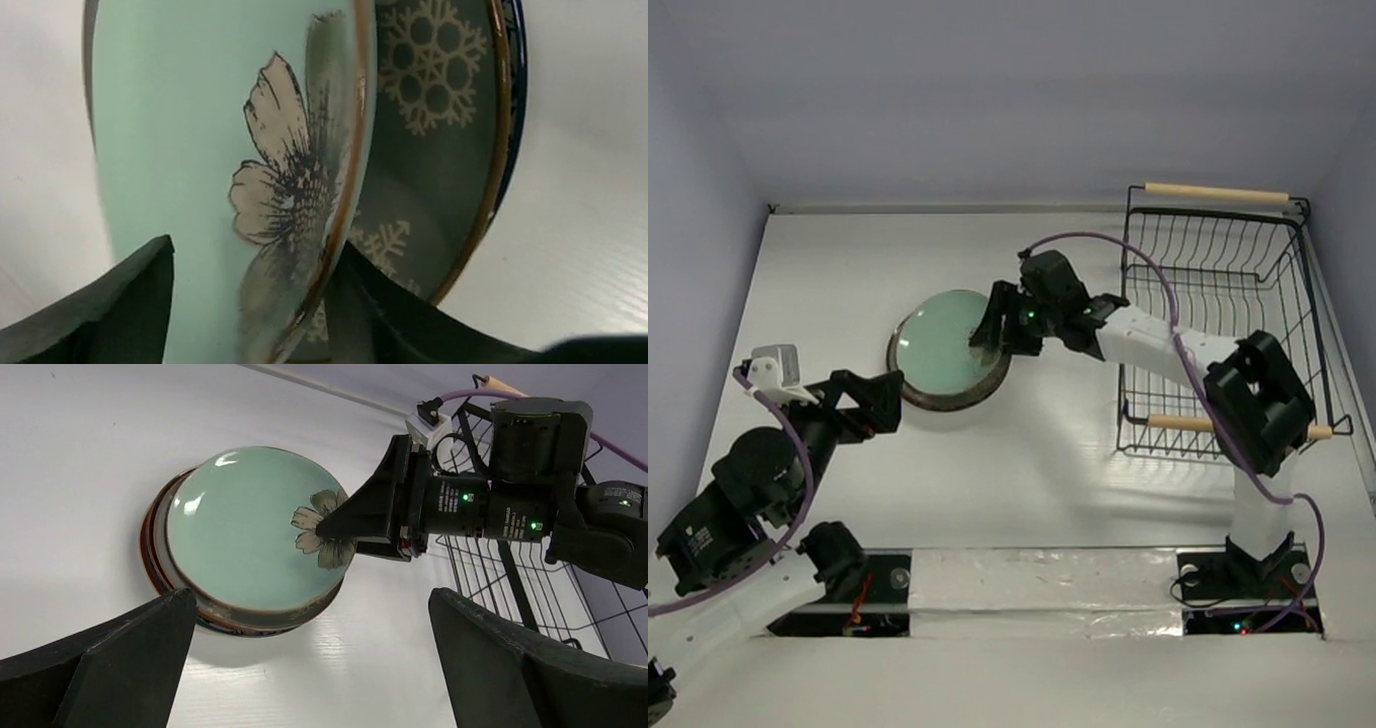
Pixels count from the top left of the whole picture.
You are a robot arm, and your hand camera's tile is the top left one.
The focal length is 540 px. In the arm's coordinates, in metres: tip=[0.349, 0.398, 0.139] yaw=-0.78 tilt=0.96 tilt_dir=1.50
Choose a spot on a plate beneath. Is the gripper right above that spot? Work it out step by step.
Plate beneath: at (433, 77)
Where the gripper would land: (420, 185)
Offset right in the picture ≈ 0.033 m
Offset up in the picture ≈ 0.044 m
Picture right, in the arm's axes = (cos(yaw), sin(yaw)) = (cos(-0.78), sin(-0.78)) = (0.711, -0.703)
Picture up, in the arm's axes = (-sin(yaw), cos(yaw)) = (0.703, 0.711)
Move = offset right × picture right + offset up × picture up = 0.033 × (0.711, -0.703) + 0.044 × (0.703, 0.711) = (0.054, 0.008) m
Target = tip + move = (0.349, 0.398) + (0.054, 0.008) = (0.403, 0.406) m
Distance to move = √(0.054² + 0.008²) = 0.055 m
Lined up (within 0.02 m)? 0.055 ≥ 0.02, so no
